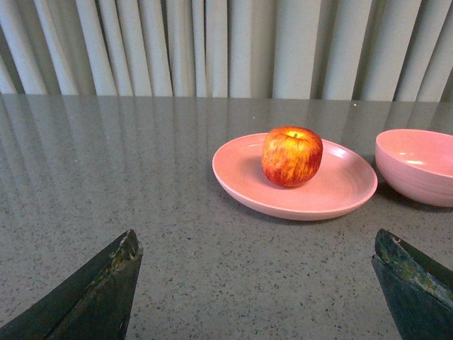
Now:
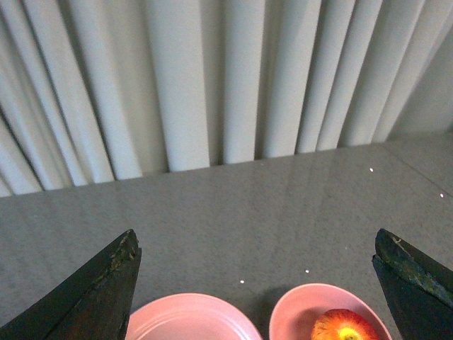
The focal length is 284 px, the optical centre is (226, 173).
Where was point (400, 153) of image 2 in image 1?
out of view
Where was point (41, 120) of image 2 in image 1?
[188, 32]
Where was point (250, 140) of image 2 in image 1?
[351, 75]
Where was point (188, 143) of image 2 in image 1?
[295, 70]
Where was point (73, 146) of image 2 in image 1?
[205, 59]
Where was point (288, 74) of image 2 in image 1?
[397, 8]
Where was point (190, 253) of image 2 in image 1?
hidden
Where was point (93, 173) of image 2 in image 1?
[213, 89]
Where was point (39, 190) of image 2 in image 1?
[170, 95]
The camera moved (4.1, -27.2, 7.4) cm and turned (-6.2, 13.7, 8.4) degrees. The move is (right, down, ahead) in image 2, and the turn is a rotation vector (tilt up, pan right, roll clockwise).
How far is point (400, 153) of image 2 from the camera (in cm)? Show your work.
Match in image 1: out of view, so can't triangulate
Estimated depth ≈ 75.7 cm
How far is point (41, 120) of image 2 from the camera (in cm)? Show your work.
Match in image 1: (188, 32)
Lens distortion: small
Without the rotation = (188, 32) rotated by (6.2, -13.7, -8.4) degrees = (84, -8)
Parallax in y = -8 − 120 = -128 px
Pixels from centre = -8 − 173 = -181 px
Depth = (focal length × move down − pixels from centre × move ahead) / parallax = (284 × (-27.2) − (-181) × 7.4) / (-128) = (-7724.8 − (-1339.4)) / (-128) = -6385.4 / (-128) = 49.9 cm
